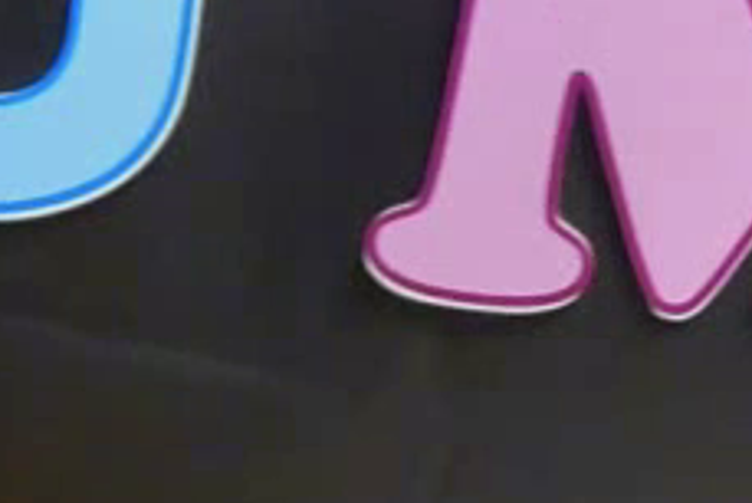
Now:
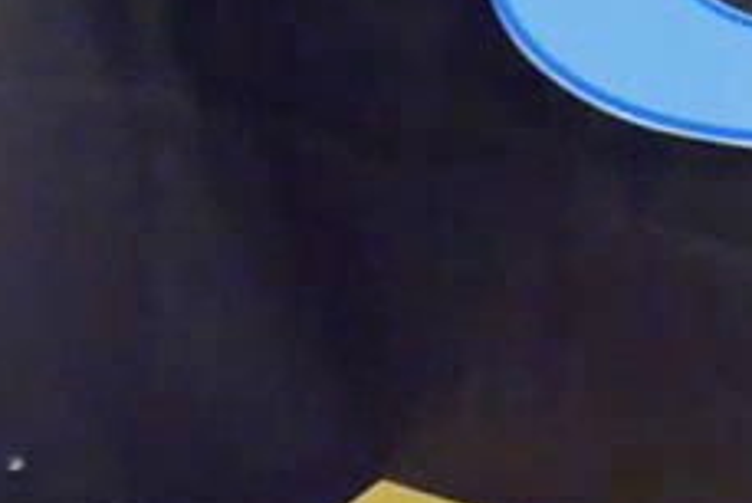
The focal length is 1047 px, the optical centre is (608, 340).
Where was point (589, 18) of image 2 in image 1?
out of view
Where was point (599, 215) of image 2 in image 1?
out of view
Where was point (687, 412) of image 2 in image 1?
[9, 474]
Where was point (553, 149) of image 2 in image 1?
out of view
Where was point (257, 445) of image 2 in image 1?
out of view
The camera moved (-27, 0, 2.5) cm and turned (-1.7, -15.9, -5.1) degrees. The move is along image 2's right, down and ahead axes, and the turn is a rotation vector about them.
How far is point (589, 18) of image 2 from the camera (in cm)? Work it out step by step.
In image 1: out of view, so can't triangulate
Estimated depth: about 55.3 cm
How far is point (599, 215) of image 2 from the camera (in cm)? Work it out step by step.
In image 1: out of view, so can't triangulate
Estimated depth: about 62.6 cm
